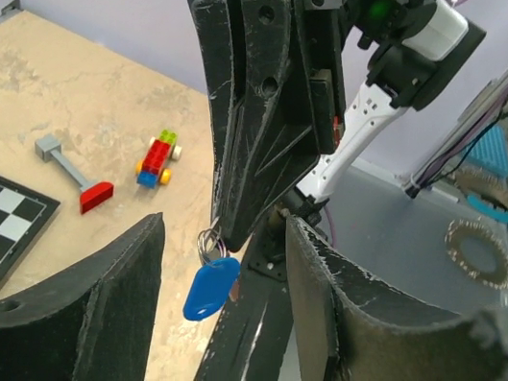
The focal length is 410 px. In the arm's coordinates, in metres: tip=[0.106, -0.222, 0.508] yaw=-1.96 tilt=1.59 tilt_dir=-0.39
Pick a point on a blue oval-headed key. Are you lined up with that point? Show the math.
Blue oval-headed key: pixel (218, 273)
Spot straight below the gripper: (187, 303)
Error right in the picture ~ 0.011 m
Error up in the picture ~ 0.009 m
Picture right, in the arm's axes = (cos(yaw), sin(yaw)) = (cos(-1.96), sin(-1.96)) = (-0.379, -0.925)
Picture up, in the arm's axes = (-sin(yaw), cos(yaw)) = (0.925, -0.379)
Move = error right * picture right + error up * picture up = 0.011 * (-0.379, -0.925) + 0.009 * (0.925, -0.379) = (0.004, -0.014) m
Target = tip + move = (0.106, -0.222) + (0.004, -0.014) = (0.110, -0.236) m
Length of the move = sqrt(0.004**2 + (-0.014)**2) = 0.015 m
Lined up (within 0.02 m)? 0.015 < 0.02, so yes
